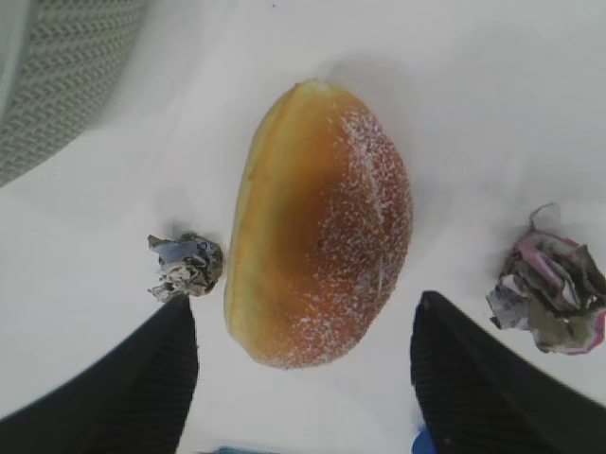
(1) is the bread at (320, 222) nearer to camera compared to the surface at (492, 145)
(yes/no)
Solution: yes
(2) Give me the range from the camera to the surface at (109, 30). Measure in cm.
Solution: 16.5 centimetres
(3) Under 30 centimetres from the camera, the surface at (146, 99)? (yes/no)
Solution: yes
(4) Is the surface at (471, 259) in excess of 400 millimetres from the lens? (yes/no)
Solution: no
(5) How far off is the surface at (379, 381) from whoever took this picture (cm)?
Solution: 22.7 centimetres
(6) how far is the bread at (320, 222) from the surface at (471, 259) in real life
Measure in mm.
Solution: 84 millimetres
